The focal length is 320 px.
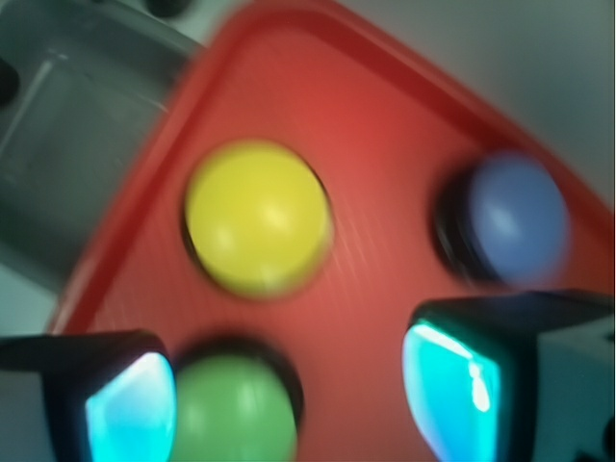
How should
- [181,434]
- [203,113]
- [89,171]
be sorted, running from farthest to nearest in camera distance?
[89,171], [203,113], [181,434]

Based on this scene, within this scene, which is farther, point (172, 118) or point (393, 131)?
point (393, 131)

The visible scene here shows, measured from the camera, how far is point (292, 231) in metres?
0.156

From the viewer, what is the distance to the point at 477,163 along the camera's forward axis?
0.210 metres

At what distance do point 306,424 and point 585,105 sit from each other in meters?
0.321

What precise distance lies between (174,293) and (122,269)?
32mm

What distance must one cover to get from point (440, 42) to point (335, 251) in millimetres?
166

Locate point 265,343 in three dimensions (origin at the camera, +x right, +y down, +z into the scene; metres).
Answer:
(-0.016, 0.063, 0.186)

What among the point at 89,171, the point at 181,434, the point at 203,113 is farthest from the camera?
the point at 89,171

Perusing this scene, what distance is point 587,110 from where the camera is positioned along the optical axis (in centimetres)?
22.9

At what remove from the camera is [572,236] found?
0.220 meters

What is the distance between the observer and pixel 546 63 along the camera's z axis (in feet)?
0.738

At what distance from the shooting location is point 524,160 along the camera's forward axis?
0.184 m

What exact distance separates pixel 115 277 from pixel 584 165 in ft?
1.125

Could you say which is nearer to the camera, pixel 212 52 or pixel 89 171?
pixel 212 52

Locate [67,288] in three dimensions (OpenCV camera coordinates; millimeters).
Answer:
(-116, 27, 157)

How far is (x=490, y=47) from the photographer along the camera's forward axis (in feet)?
0.717

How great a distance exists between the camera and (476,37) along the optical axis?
217mm

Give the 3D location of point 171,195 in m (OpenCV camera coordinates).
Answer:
(-0.070, -0.023, 0.183)

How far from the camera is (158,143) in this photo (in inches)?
6.41

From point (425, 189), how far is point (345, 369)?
12.6 cm

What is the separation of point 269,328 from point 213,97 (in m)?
0.140

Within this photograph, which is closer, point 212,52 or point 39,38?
point 212,52
